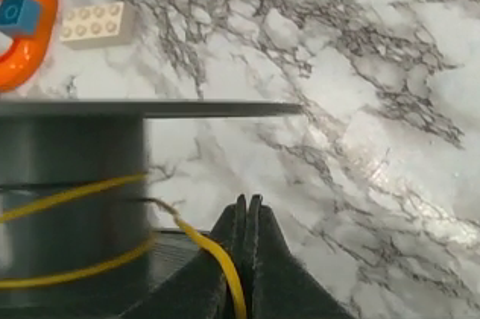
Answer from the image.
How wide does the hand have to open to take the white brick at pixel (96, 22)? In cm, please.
Looks like 3.7 centimeters.
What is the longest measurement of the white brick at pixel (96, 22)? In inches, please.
2.8 inches.
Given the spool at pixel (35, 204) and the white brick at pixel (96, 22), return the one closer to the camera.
The spool is closer to the camera.
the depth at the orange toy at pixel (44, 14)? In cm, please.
I'd say 55.2 centimeters.
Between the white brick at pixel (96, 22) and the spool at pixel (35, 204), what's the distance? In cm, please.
Approximately 35.1 centimeters.
